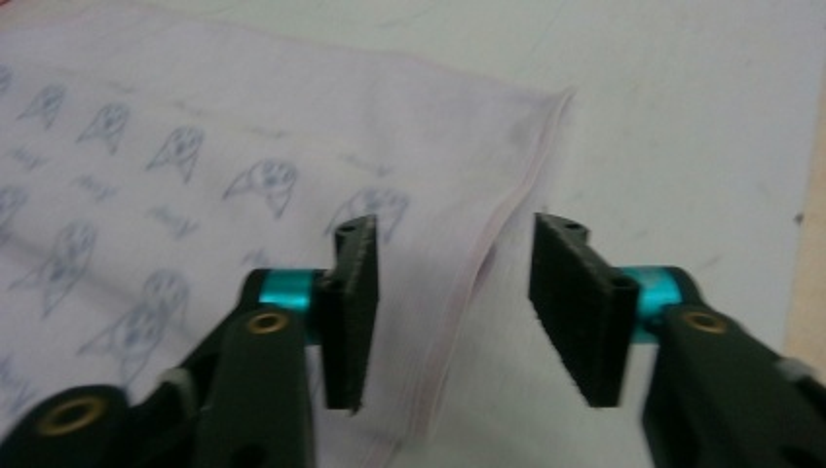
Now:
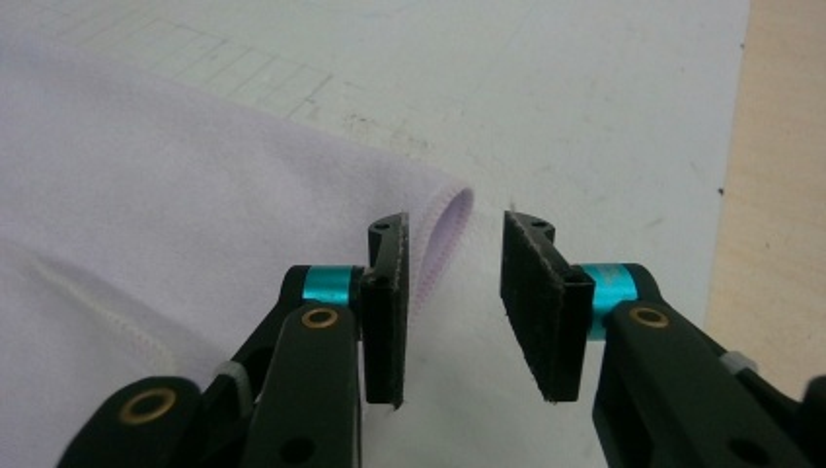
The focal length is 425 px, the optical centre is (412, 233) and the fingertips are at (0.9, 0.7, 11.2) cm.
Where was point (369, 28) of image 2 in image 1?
[384, 38]
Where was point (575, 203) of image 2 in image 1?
[610, 237]
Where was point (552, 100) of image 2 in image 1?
[586, 111]
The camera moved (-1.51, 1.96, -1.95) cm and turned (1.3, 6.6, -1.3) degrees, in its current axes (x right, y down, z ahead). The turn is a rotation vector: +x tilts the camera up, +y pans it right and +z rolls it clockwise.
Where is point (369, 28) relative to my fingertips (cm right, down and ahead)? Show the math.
Same point in image 1: (384, 38)
Lens distortion: small
Corrected for the turn = (384, 38) rotated by (-1.3, -6.6, 1.3) degrees = (339, 46)
Parallax in x = 339 − 369 = -30 px
Pixels from centre = 339 − 412 = -73 px
Depth = (focal length × move right − pixels from centre × move ahead) ÷ parallax = (425 × (-1.51) − (-73) × (-1.95)) ÷ (-30) = (-641.75 − 142.35) ÷ (-30) = -784.1 ÷ (-30) = 26.1 cm
Right of the camera = (x − centre x) × depth ÷ focal length = (369 − 412) × 26.1 ÷ 425 = -2.6 cm
Down from the camera = (y − centre y) × depth ÷ focal length = (28 − 233) × 26.1 ÷ 425 = -12.6 cm
Offset = (right, down, depth) − fingertips = (-2.6, -12.6, 26.1) − (0.9, 0.7, 11.2) = (-3.5, -13.3, 14.9) cm
Would closing now pinch that exact spot? no
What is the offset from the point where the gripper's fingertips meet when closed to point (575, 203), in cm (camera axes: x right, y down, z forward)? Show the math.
Same point in image 1: (610, 237)
Lens distortion: small
Corrected for the turn = (610, 237) rotated by (-1.3, -6.6, 1.3) degrees = (553, 250)
Parallax in y = 250 − 203 = 47 px
Pixels from centre = 250 − 233 = 17 px
Depth = (focal length × move down − pixels from centre × move ahead) ÷ parallax = (425 × 1.96 − 17 × (-1.95)) ÷ 47 = (833 − (-33.15)) ÷ 47 = 866.15 ÷ 47 = 18.4 cm
Right of the camera = (x − centre x) × depth ÷ focal length = (575 − 412) × 18.4 ÷ 425 = 7.1 cm
Down from the camera = (y − centre y) × depth ÷ focal length = (203 − 233) × 18.4 ÷ 425 = -1.3 cm
Offset = (right, down, depth) − fingertips = (7.1, -1.3, 18.4) − (0.9, 0.7, 11.2) = (6.2, -2.0, 7.2) cm
Would closing now pinch that exact spot? no
